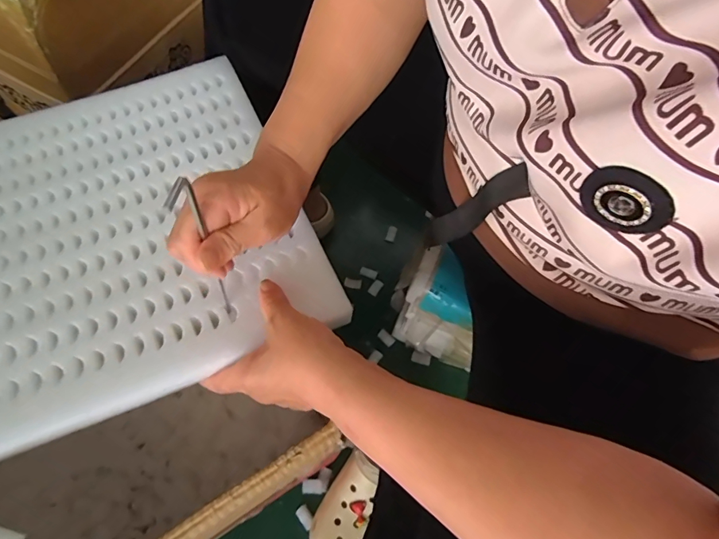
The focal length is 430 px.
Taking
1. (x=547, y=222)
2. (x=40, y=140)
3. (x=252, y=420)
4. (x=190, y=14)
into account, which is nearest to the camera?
(x=547, y=222)

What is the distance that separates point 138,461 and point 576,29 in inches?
25.62

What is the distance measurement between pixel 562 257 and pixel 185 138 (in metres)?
0.365

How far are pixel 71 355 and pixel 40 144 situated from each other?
9.59 inches

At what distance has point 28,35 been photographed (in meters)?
0.488

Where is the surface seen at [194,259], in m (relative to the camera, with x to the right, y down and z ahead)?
(-0.112, -0.007, 0.280)

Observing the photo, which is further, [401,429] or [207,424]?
[207,424]

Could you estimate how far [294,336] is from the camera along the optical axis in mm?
298

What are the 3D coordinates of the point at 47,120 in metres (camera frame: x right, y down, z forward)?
(-0.328, -0.157, 0.426)

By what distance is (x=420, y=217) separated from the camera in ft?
2.703

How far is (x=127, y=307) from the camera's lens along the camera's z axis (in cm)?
33.8

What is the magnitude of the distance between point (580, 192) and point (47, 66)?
25.64 inches

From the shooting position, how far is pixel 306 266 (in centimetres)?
37.8

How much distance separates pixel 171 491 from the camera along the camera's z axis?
52.8 centimetres

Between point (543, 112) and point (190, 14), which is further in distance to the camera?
point (190, 14)

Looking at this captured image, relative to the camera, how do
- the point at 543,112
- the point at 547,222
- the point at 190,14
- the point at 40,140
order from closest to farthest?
the point at 543,112 < the point at 547,222 < the point at 40,140 < the point at 190,14

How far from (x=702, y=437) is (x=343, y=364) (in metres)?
0.274

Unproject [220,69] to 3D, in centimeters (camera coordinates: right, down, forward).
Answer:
(-15.9, -22.6, 47.4)

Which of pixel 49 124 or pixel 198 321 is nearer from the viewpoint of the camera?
pixel 198 321

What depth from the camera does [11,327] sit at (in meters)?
0.318

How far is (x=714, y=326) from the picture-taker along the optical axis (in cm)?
30.4

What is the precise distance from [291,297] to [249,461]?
247 mm

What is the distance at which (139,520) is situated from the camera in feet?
1.712
